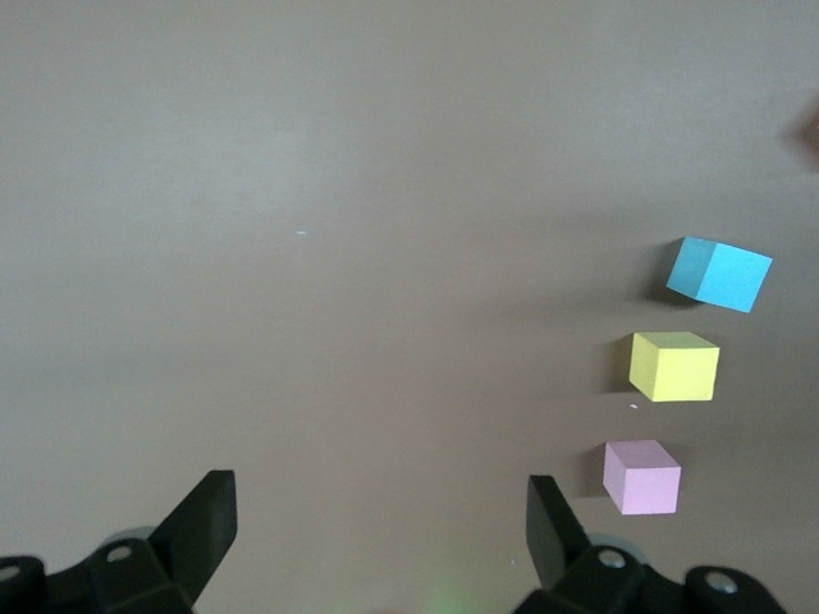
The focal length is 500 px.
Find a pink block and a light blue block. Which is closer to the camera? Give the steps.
Pink block: at (641, 473), depth: about 54.5 cm
Light blue block: at (718, 274), depth: about 48.4 cm
Depths: 48.4 < 54.5
Closer: light blue block
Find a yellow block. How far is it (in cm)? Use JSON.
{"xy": [672, 363], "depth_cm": 50.8}
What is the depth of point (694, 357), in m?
0.505
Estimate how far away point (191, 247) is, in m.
0.545
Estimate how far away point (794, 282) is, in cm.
55.1
